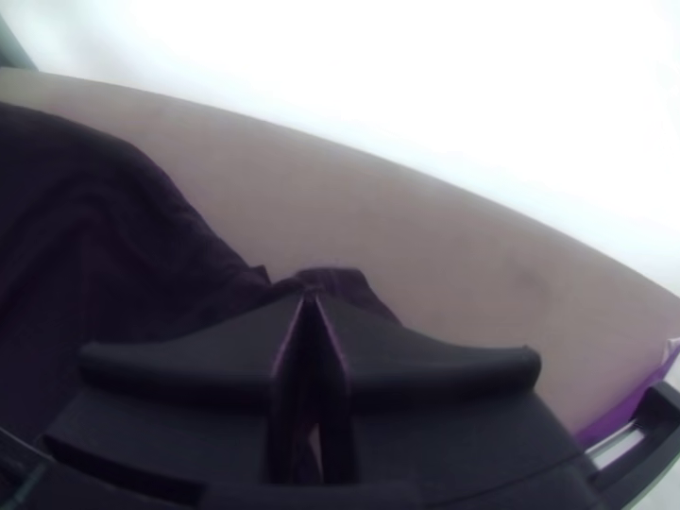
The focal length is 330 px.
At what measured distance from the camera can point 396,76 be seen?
0.208 m

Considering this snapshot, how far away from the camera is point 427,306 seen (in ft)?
0.544

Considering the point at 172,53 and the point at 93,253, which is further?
the point at 172,53

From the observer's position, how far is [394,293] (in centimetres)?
16.8

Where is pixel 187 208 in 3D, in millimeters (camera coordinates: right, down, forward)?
(-92, -27, 180)

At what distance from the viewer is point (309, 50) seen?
0.219 m

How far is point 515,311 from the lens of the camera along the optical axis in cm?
16.3

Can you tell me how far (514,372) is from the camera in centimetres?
4.1

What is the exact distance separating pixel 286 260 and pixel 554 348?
6.57 inches

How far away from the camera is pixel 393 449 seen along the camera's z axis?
0.113 ft

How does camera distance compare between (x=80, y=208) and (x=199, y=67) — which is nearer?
(x=80, y=208)

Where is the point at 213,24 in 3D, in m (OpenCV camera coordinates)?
(-0.119, -0.222, 0.238)

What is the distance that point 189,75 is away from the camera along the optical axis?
0.218 m

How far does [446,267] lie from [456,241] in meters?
0.017

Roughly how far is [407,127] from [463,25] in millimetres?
123

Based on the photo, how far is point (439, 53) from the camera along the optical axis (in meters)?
0.217

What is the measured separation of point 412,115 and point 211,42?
0.637 feet

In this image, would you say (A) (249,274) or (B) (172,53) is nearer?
(A) (249,274)

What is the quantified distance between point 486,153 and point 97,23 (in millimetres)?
527

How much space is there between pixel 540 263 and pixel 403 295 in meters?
0.089

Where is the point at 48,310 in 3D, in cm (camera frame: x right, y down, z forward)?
(-20.3, 4.8, 15.8)
